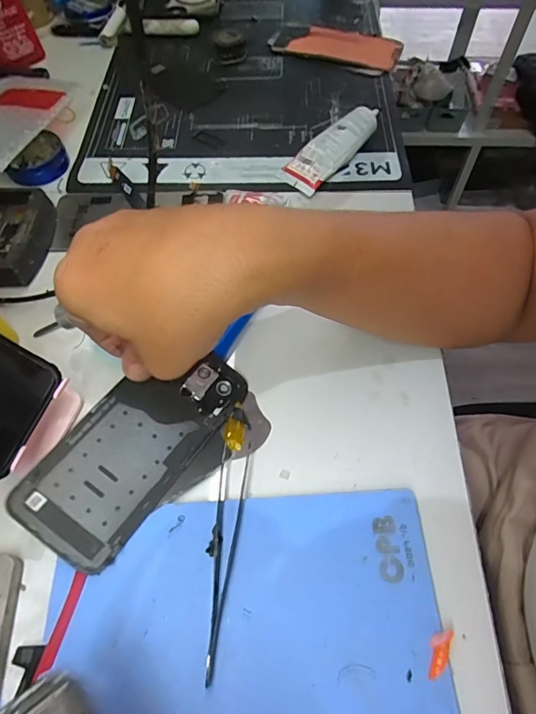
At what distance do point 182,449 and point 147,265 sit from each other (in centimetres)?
13.7

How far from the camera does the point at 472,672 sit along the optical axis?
24.0 cm

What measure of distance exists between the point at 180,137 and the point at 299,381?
315 mm

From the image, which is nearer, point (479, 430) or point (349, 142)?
point (349, 142)

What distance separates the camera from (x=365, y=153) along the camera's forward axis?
44.7 cm

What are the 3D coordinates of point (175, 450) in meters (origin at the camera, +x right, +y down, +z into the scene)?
(-0.062, 0.062, 0.294)

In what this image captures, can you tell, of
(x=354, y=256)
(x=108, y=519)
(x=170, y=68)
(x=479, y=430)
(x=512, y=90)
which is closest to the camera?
(x=354, y=256)

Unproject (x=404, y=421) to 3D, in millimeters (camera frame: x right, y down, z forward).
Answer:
(97, 46, 308)

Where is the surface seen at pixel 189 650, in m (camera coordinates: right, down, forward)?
(-0.043, 0.160, 0.239)

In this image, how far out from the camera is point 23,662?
9.52 inches

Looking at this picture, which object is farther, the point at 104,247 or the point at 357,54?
the point at 357,54

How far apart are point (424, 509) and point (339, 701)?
0.380 ft

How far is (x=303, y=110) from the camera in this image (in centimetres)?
49.5

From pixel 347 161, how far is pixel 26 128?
307mm

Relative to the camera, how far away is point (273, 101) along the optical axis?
49.8cm

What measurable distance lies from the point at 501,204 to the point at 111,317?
1.643 m

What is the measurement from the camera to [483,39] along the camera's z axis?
2.003 m

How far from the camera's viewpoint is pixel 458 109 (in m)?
1.182

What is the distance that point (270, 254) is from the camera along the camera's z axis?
206 mm

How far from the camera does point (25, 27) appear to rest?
1.745 feet

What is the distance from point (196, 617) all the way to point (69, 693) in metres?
0.079

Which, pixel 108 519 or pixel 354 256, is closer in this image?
pixel 354 256

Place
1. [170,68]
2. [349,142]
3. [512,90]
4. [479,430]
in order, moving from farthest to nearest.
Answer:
[512,90] → [170,68] → [479,430] → [349,142]
